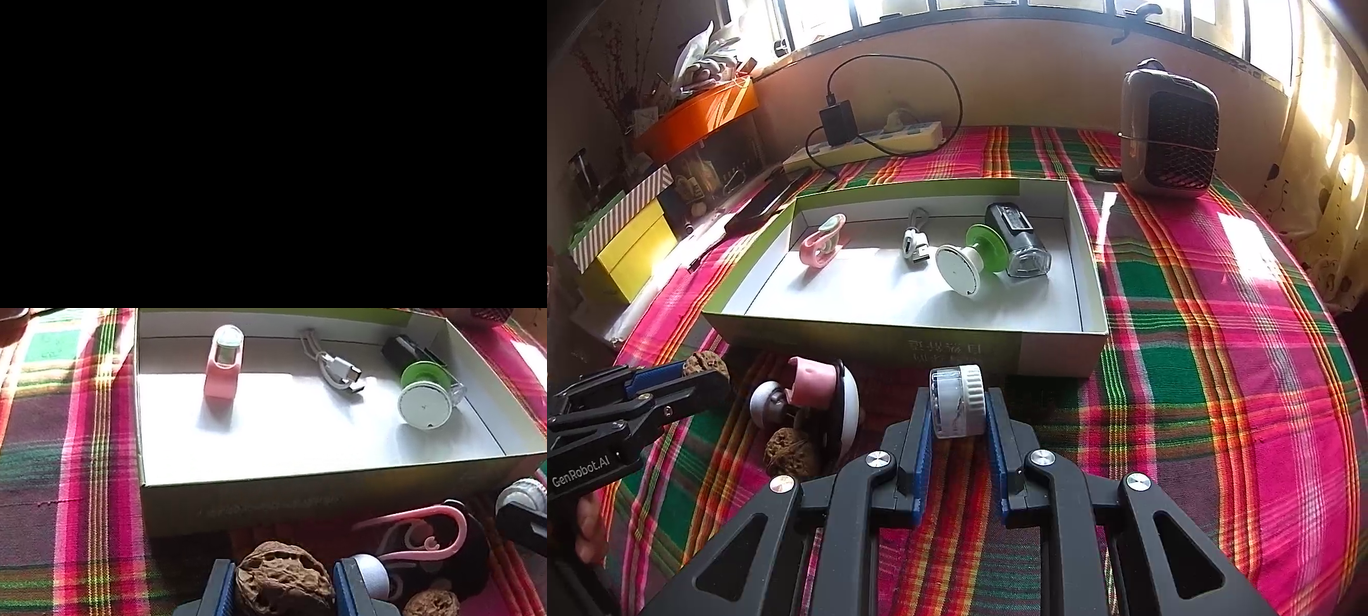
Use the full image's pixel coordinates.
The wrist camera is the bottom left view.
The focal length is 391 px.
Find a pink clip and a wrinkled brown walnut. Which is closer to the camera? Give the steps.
Pink clip: at (222, 361), depth ≈ 21.3 cm
Wrinkled brown walnut: at (284, 586), depth ≈ 10.5 cm
Depths: 10.5 < 21.3
Closer: wrinkled brown walnut
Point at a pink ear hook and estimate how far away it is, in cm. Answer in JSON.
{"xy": [460, 531], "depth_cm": 14.4}
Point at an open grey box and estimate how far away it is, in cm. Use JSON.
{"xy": [284, 494], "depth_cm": 15.4}
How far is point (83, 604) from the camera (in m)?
0.13
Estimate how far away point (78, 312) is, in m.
0.24
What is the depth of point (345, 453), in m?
0.21
